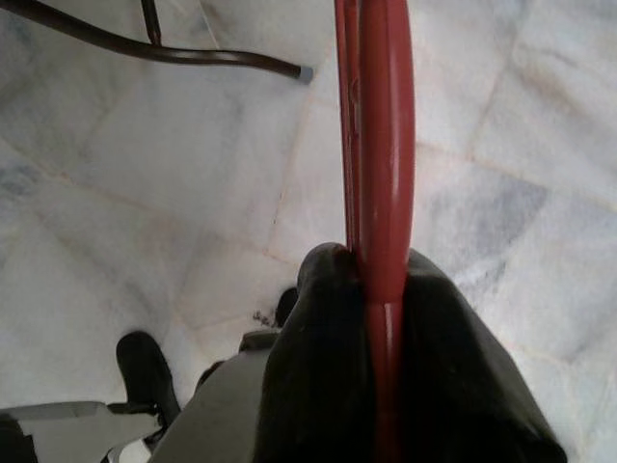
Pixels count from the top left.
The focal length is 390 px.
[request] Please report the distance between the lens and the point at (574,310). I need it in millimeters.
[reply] 618 millimeters
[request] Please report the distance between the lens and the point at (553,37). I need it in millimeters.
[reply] 626 millimeters
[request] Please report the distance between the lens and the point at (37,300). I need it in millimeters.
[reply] 628 millimeters
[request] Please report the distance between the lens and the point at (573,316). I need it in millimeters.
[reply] 618 millimeters
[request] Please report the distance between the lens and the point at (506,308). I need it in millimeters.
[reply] 619 millimeters
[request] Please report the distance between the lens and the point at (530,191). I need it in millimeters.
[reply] 621 millimeters
